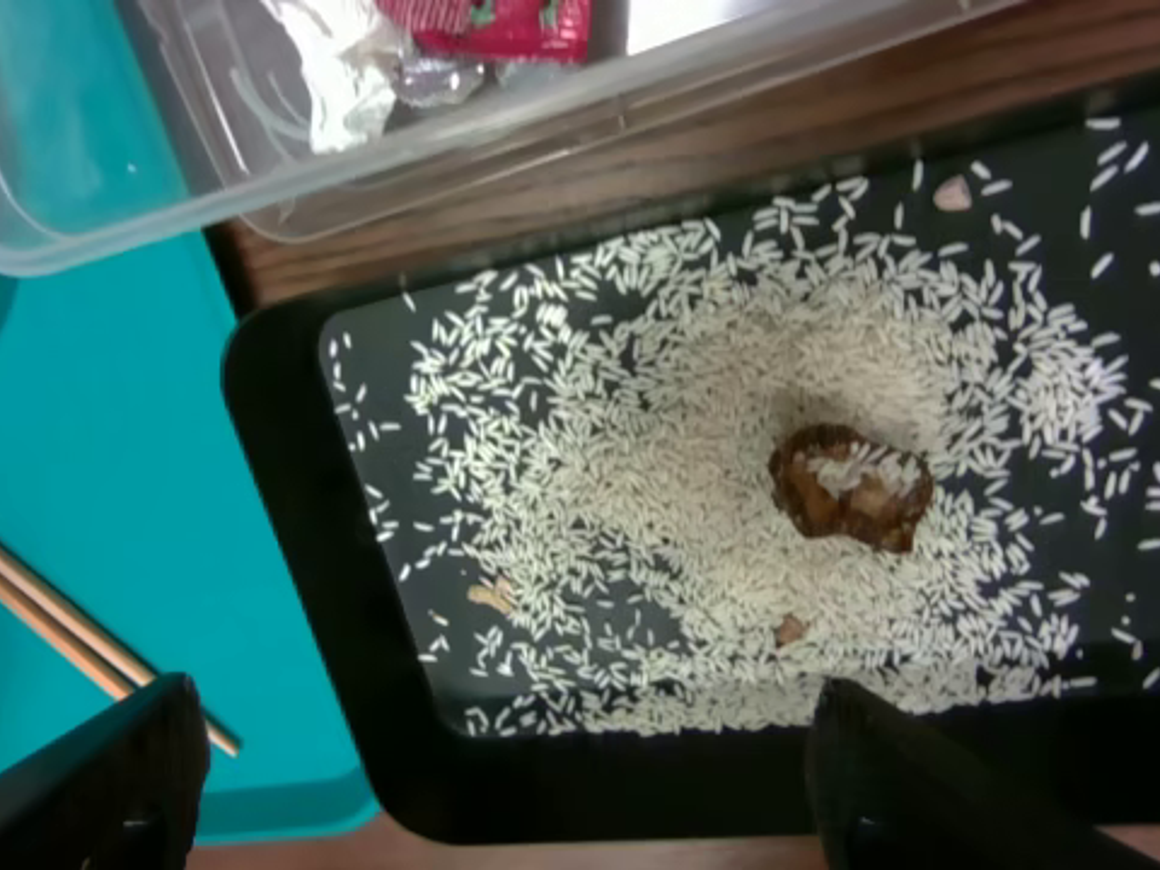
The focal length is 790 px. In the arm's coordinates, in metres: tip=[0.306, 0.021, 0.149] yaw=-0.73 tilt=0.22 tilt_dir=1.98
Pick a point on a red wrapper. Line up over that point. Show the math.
Red wrapper: pixel (501, 39)
Where the gripper would land: (608, 382)
Gap right in the image ≈ -0.022 m
Gap up in the image ≈ 0.088 m
Image right, in the arm's axes = (cos(yaw), sin(yaw)) = (cos(-0.73), sin(-0.73)) = (0.745, -0.667)
Image up, in the arm's axes = (-sin(yaw), cos(yaw)) = (0.667, 0.745)
Move = gap right * image right + gap up * image up = -0.022 * (0.745, -0.667) + 0.088 * (0.667, 0.745) = (0.042, 0.080) m
New position = tip + move = (0.306, 0.021) + (0.042, 0.080) = (0.348, 0.101) m
Length of the move = sqrt(0.042^2 + 0.080^2) = 0.090 m
Lined up before moving (within 0.02 m)? 0.090 >= 0.02, so no
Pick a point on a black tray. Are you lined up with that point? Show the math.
Black tray: pixel (1141, 760)
Where the gripper would land: (608, 382)
Gap right in the image ≈ 0.160 m
Gap up in the image ≈ -0.099 m
Image right, in the arm's axes = (cos(yaw), sin(yaw)) = (cos(-0.73), sin(-0.73)) = (0.745, -0.667)
Image up, in the arm's axes = (-sin(yaw), cos(yaw)) = (0.667, 0.745)
Move = gap right * image right + gap up * image up = 0.160 * (0.745, -0.667) + (-0.099) * (0.667, 0.745) = (0.053, -0.180) m
New position = tip + move = (0.306, 0.021) + (0.053, -0.180) = (0.359, -0.159) m
Length of the move = sqrt(0.053^2 + (-0.180)^2) = 0.188 m
Lined up (within 0.02 m)? 0.188 >= 0.02, so no
